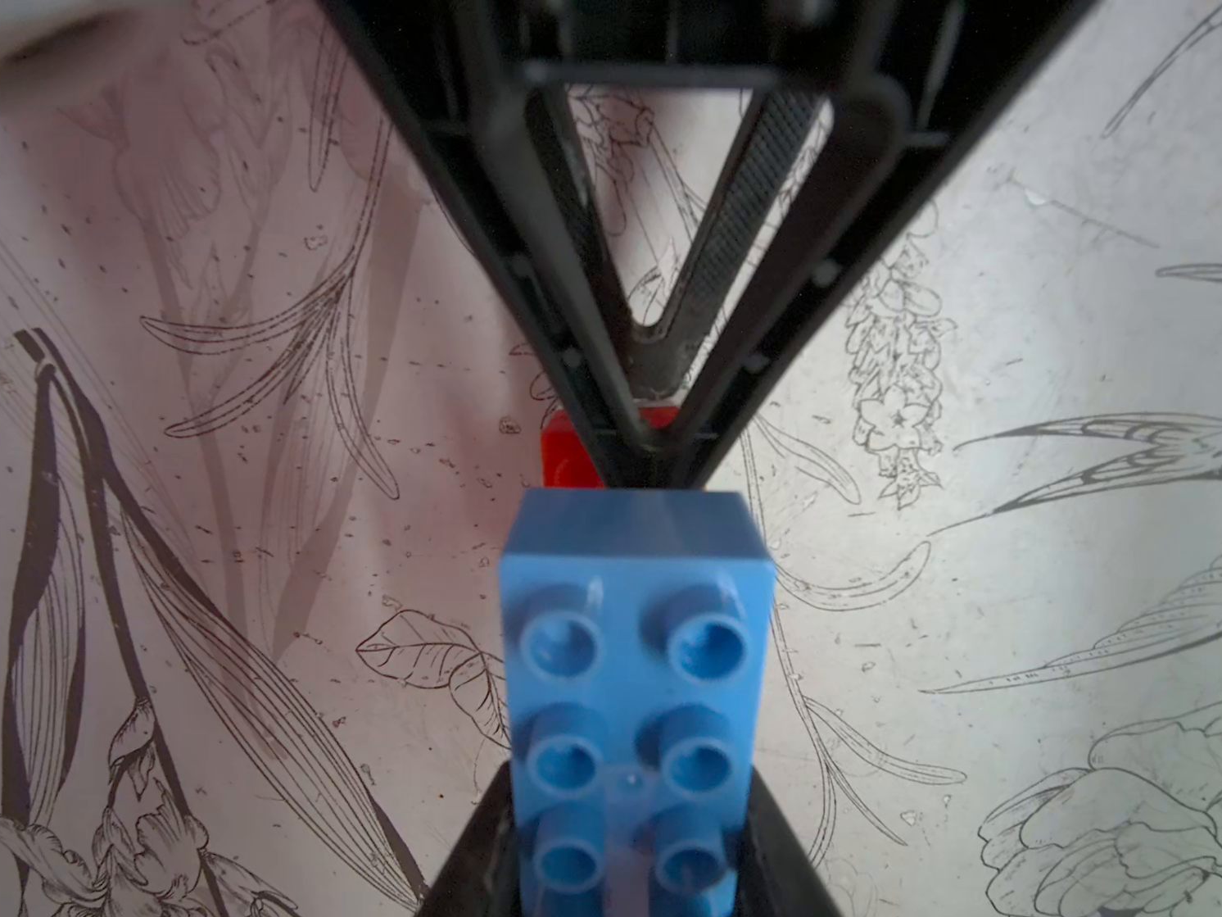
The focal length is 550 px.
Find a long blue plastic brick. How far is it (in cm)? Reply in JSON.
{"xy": [636, 578], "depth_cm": 6.1}
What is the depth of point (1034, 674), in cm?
18.2
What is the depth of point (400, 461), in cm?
16.7
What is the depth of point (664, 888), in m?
0.075
